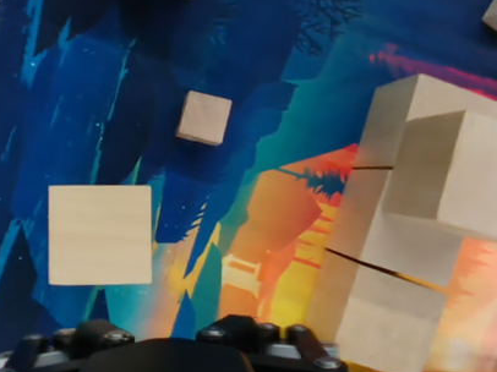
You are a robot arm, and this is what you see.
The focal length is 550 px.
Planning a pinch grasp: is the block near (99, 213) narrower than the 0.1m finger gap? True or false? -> True.
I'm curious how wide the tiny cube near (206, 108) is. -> Approximately 0.03m.
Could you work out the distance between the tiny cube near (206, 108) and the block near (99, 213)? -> Close to 0.10m.
